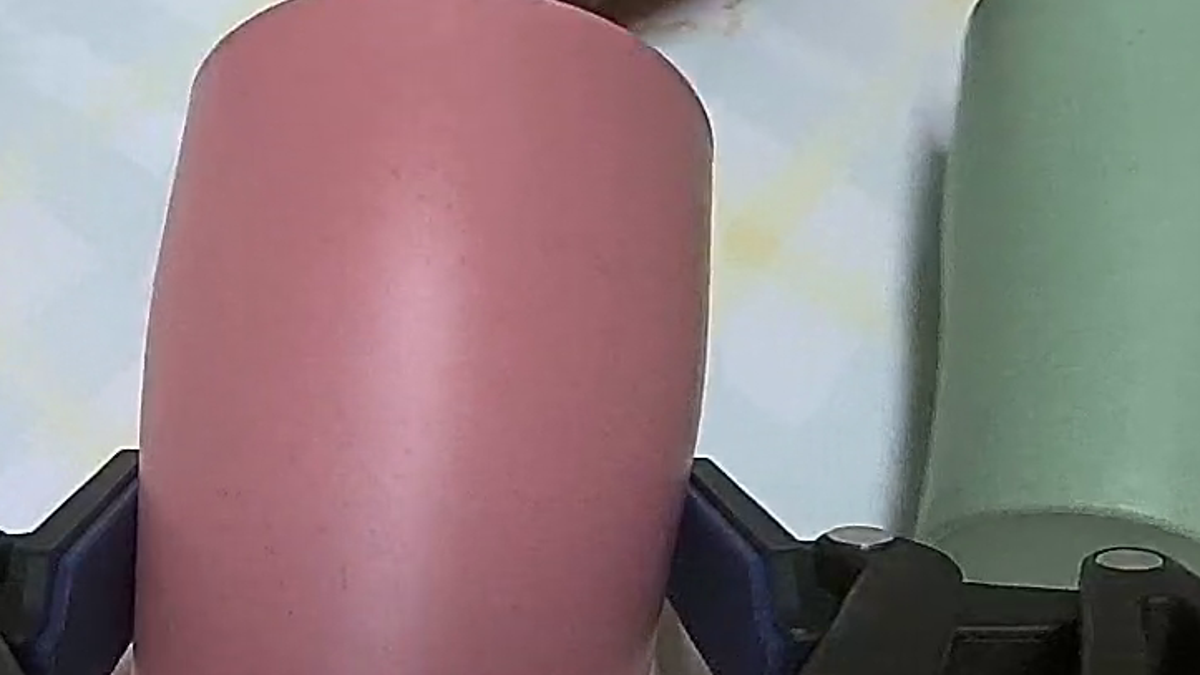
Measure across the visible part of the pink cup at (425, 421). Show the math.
Physical span ≈ 5.9 cm
Edges: (143, 407), (695, 435)
Span in pixels = √((695 − 143)² + (435 − 407)²) = 553 px
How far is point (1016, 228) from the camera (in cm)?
16.6
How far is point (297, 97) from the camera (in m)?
0.129
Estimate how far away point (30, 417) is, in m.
0.188
